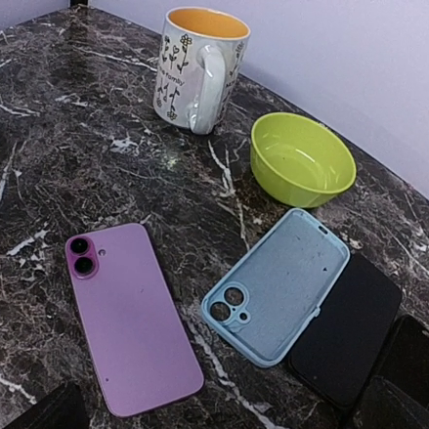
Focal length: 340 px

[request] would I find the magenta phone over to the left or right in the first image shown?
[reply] left
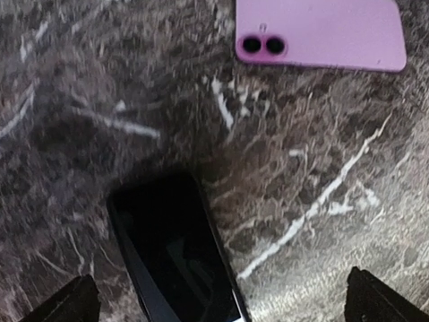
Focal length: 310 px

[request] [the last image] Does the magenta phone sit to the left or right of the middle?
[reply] right
